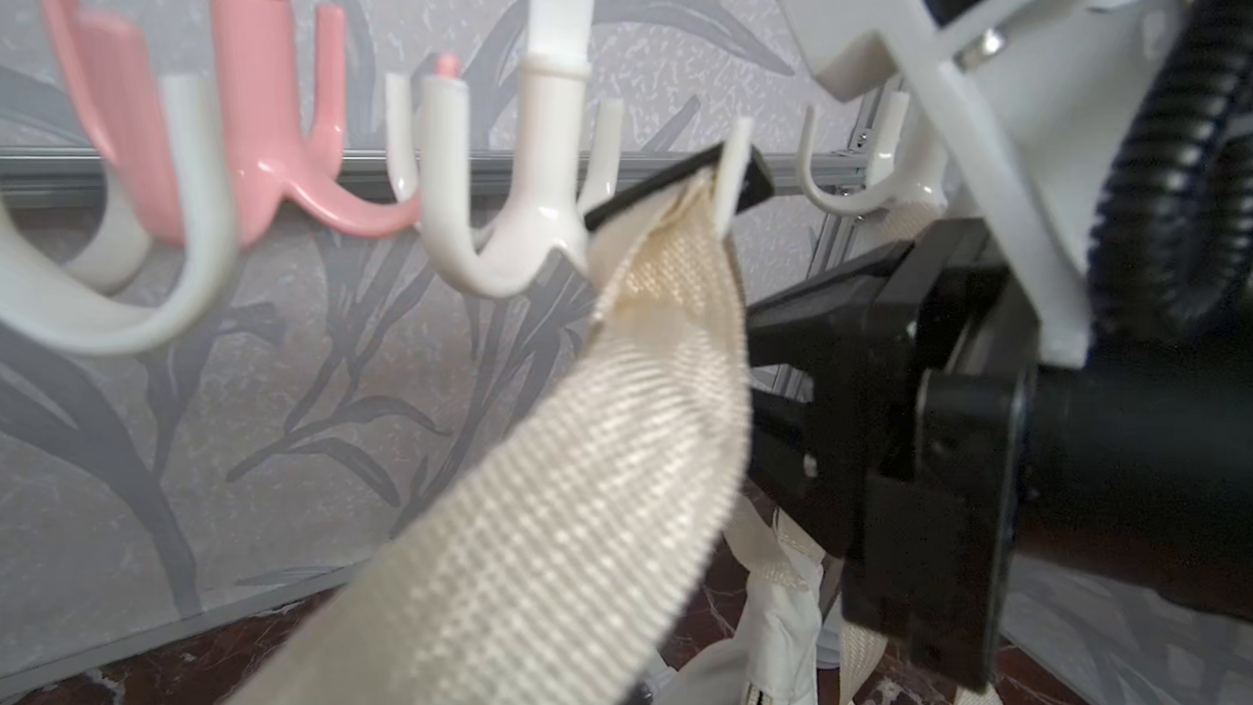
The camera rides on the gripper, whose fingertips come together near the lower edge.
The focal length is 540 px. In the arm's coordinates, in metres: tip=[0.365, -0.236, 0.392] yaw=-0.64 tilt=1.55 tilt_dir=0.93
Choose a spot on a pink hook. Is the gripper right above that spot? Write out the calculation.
Pink hook: pixel (280, 162)
Going straight down, the gripper lands: below the picture
Offset right in the picture ≈ -0.053 m
Offset up in the picture ≈ 0.038 m
Picture right, in the arm's axes = (cos(yaw), sin(yaw)) = (cos(-0.64), sin(-0.64)) = (0.802, -0.597)
Picture up, in the arm's axes = (-sin(yaw), cos(yaw)) = (0.597, 0.802)
Move = offset right × picture right + offset up × picture up = -0.053 × (0.802, -0.597) + 0.038 × (0.597, 0.802) = (-0.020, 0.062) m
Target = tip + move = (0.365, -0.236) + (-0.020, 0.062) = (0.345, -0.174) m
Length of the move = √((-0.020)² + 0.062²) = 0.065 m
Lined up (within 0.02 m)? 0.065 ≥ 0.02, so no
